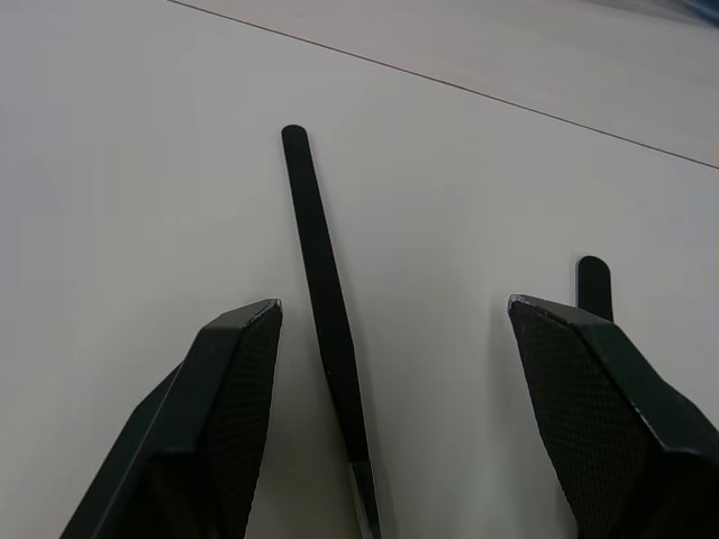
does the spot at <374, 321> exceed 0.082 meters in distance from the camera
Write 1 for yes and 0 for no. 1
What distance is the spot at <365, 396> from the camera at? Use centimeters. Roughly 9.7 centimeters from the viewpoint.
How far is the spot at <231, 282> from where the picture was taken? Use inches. I'd estimate 4.2 inches.
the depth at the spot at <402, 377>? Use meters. Estimated at 0.100 meters.
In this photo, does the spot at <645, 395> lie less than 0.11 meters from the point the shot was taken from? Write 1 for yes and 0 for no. 1
